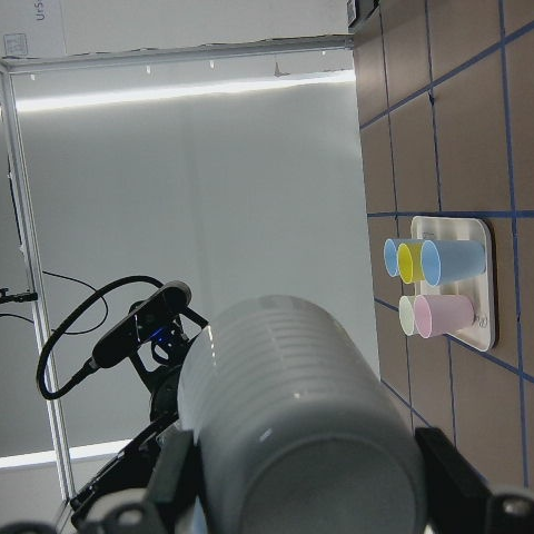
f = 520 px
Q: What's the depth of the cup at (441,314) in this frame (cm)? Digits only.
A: 87.3
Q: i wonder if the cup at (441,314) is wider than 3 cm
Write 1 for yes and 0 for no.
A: 1
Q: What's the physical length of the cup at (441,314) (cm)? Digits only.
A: 9.8
